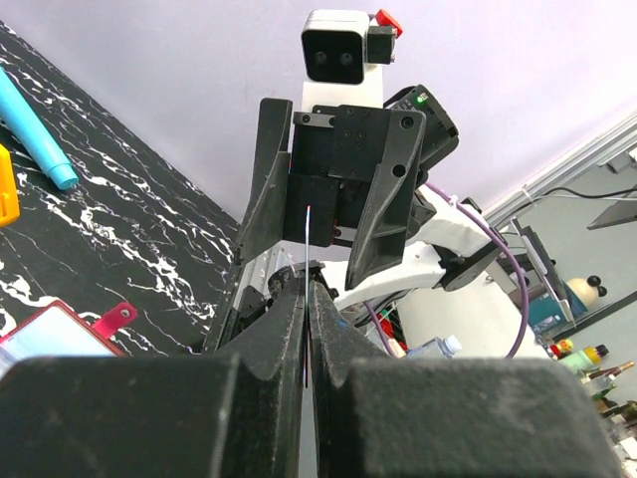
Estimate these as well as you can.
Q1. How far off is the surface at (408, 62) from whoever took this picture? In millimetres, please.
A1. Approximately 632 millimetres

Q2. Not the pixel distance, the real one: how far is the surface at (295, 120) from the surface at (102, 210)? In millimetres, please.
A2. Approximately 355 millimetres

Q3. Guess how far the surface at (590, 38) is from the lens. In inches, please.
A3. Approximately 24.1 inches

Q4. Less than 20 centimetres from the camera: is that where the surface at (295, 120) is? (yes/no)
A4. No

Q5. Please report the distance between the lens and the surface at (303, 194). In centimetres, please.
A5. Approximately 28.2 centimetres

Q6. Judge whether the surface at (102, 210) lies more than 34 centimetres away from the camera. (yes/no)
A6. Yes

